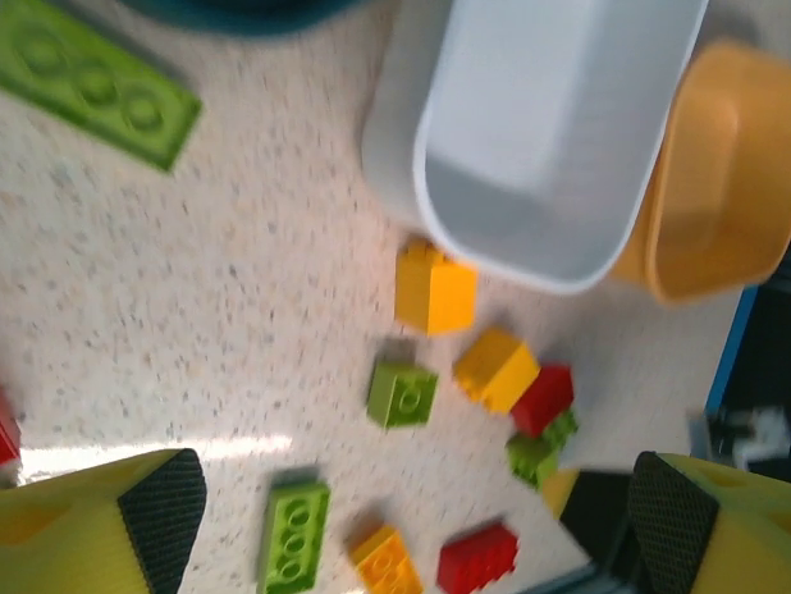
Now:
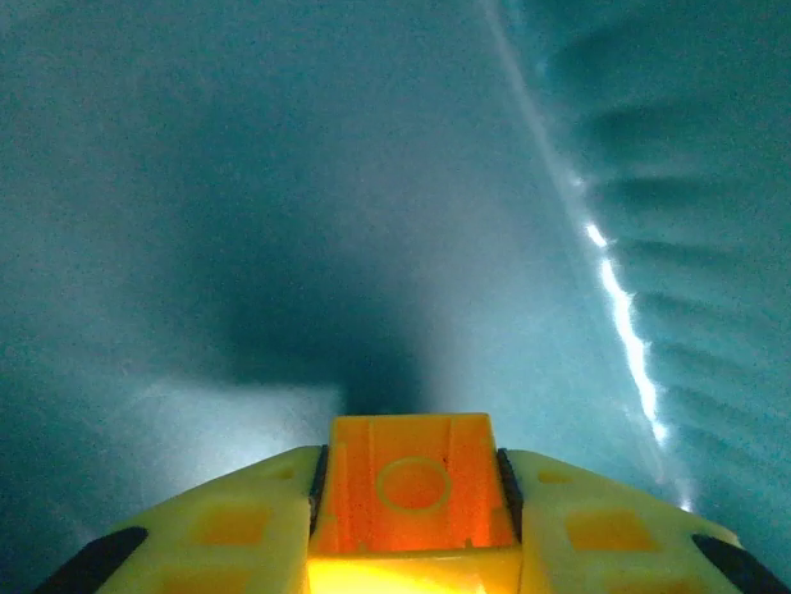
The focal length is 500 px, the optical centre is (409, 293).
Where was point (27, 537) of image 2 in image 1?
out of view
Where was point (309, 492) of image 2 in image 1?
on the gripper
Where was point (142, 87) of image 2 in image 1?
out of view
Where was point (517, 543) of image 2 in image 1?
on the gripper
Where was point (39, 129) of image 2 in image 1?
out of view
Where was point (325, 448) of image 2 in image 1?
on the gripper
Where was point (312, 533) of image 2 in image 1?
on the gripper
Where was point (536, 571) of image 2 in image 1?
on the gripper
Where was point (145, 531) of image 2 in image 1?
on the gripper
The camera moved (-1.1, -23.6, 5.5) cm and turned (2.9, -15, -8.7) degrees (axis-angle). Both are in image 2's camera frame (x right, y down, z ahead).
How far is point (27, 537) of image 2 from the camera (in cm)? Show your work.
Same point in image 1: out of view, so can't triangulate
Depth by eye ≈ 10.3 cm
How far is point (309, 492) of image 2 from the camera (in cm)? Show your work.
Same point in image 1: it moves with the camera, so can't triangulate
Depth by eye ≈ 7.2 cm
